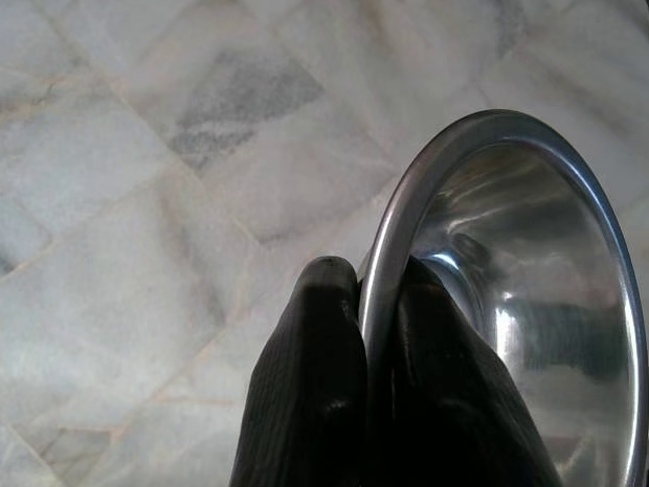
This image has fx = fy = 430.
### How far is the steel bowl located at [515, 303] from me, looking through this camera? Round it.
around 0.16 m

### I want to know how far the spot at pixel [595, 202] is from the camera. Round it.
around 0.14 m

### Could you estimate how far the spot at pixel [515, 252] is from the camera? Round it.
around 0.15 m

### What's the distance to the spot at pixel [79, 407] from the camera position? Round it.
around 0.65 m

